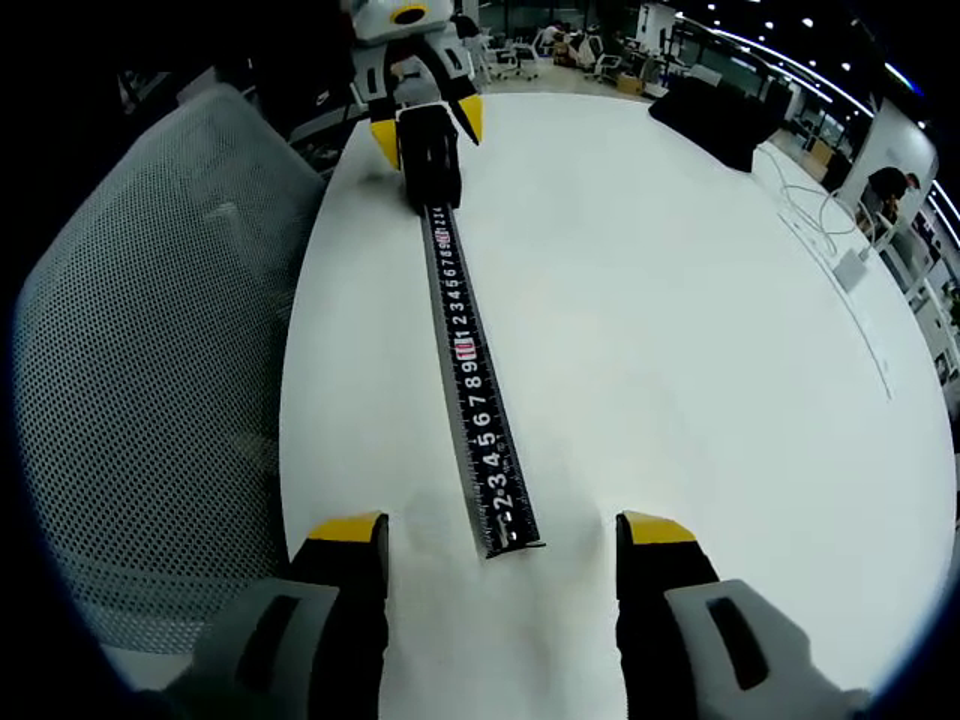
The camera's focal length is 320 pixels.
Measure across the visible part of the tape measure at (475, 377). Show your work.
Actual size ≈ 2.7 cm
Edge pixels: (444, 386), (494, 373)
Size in the image = √((494 - 444)² + (386 - 373)²) = 52 px
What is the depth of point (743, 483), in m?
0.139
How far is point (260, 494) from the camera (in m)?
0.149
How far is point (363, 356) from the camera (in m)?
0.185
